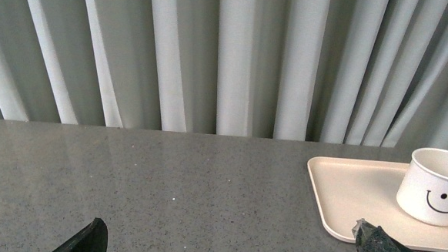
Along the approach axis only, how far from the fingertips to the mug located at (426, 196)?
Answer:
about 26.4 cm
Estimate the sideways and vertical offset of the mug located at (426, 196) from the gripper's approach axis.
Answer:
right by 30.3 cm; down by 17.8 cm
